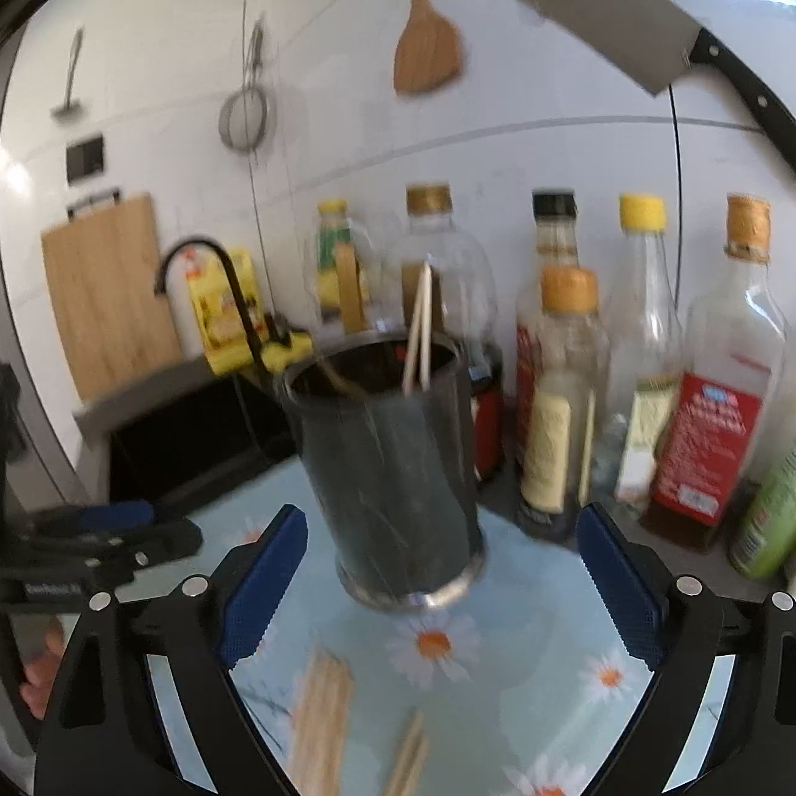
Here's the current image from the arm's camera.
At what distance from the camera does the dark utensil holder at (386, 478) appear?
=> 0.18 m
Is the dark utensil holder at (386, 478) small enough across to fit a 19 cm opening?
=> yes
